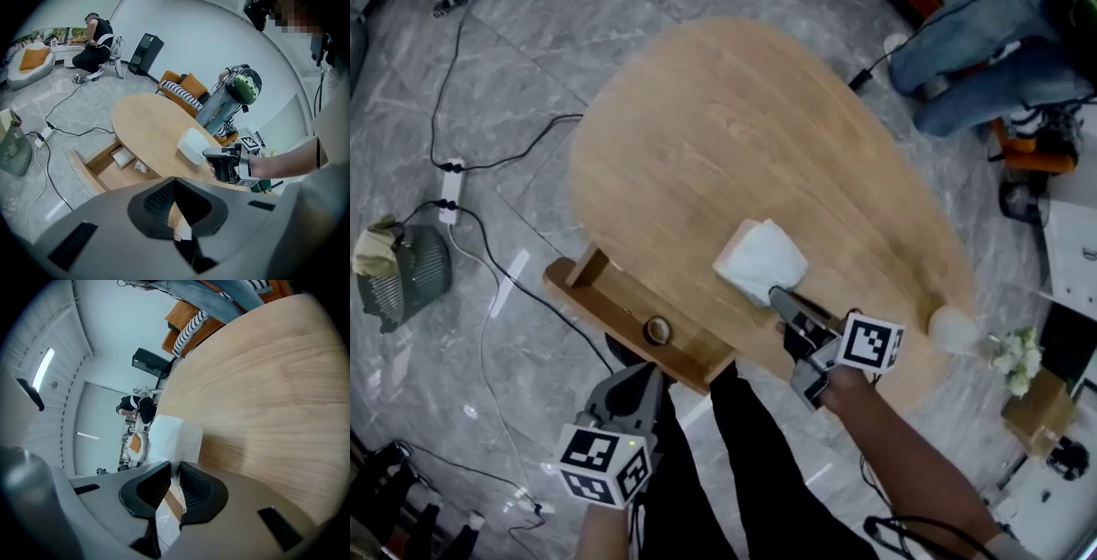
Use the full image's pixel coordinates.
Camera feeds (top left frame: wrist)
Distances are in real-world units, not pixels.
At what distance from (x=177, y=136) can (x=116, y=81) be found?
156.4 cm

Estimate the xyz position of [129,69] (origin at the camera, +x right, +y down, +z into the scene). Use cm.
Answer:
(-113.3, -175.5, 159.8)

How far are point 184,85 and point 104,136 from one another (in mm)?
1667

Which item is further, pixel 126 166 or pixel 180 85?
pixel 180 85

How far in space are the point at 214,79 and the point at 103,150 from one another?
2.09 m

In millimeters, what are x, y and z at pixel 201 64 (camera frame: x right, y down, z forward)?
(595, -1584, 1382)

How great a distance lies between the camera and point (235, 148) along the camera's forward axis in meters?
0.23

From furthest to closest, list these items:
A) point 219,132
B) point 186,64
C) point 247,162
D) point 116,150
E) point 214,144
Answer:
point 186,64 > point 219,132 > point 214,144 > point 116,150 > point 247,162

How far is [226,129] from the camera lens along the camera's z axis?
4.708 ft

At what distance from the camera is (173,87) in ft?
4.24

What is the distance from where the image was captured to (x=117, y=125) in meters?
0.22

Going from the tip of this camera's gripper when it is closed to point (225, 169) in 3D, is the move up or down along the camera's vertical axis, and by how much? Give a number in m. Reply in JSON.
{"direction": "down", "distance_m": 0.052}

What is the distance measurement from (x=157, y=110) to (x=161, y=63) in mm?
2186

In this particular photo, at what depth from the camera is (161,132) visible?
12.28 inches

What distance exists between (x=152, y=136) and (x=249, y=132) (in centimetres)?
204.5

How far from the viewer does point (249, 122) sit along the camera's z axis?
59.67 inches

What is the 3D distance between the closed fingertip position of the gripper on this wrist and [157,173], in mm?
121

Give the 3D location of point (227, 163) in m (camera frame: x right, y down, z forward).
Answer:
(0.178, 0.085, 0.242)

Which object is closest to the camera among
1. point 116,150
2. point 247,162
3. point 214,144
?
point 247,162

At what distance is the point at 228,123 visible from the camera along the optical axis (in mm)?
1588

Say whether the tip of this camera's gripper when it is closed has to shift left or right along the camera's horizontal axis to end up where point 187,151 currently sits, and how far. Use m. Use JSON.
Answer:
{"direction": "right", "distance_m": 0.039}

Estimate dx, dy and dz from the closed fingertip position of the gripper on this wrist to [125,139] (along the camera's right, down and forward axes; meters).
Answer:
(-0.142, -0.048, 0.103)

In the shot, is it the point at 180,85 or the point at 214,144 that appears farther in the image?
the point at 180,85

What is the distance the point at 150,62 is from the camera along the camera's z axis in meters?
1.65

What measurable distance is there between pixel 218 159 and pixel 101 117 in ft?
3.12

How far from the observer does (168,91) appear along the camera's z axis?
132.7 centimetres

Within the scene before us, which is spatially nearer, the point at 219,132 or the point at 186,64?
the point at 219,132
